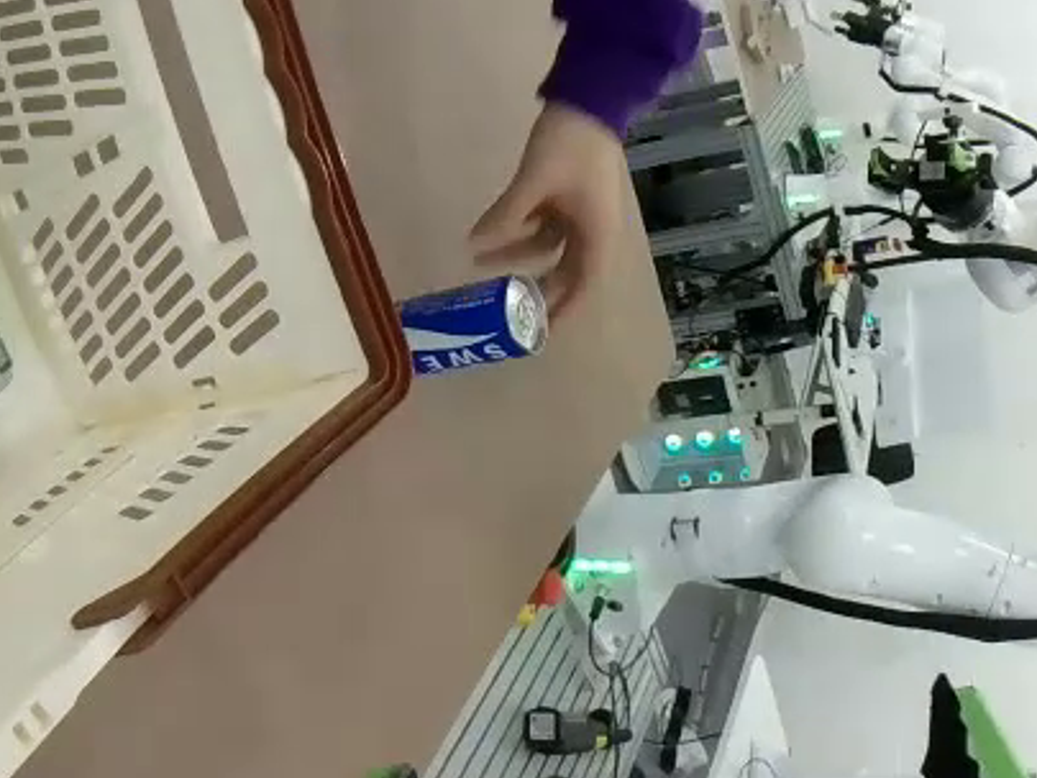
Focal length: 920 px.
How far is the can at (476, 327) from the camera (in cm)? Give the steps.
Real size ≈ 5.0 cm
Endpoints: (466, 285), (485, 362)
Apparent size = sqrt((485 - 466)^2 + (362 - 285)^2) = 79 px
Depth = focal length * real size / apparent size = 920 * 5.0 / 79 = 58.2 cm
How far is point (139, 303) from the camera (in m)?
0.34
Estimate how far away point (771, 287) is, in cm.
282.1
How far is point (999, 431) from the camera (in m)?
4.04
